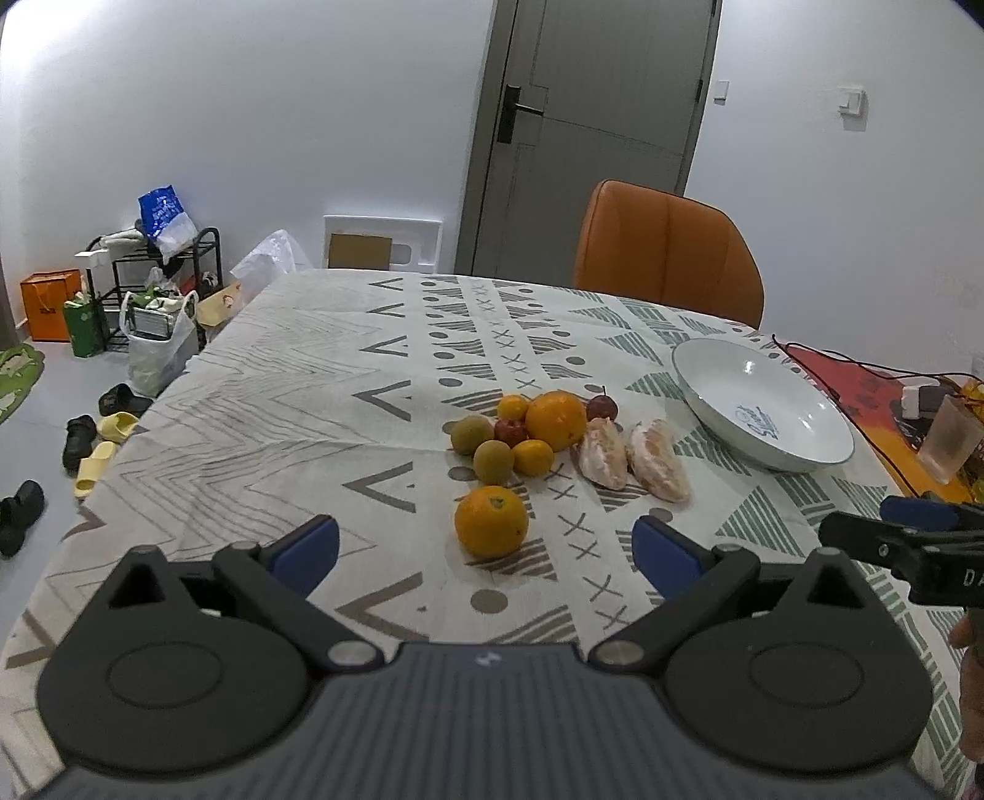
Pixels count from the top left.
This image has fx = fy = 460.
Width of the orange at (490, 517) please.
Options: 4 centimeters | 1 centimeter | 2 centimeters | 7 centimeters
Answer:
4 centimeters
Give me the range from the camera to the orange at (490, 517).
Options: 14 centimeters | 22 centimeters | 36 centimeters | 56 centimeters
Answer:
22 centimeters
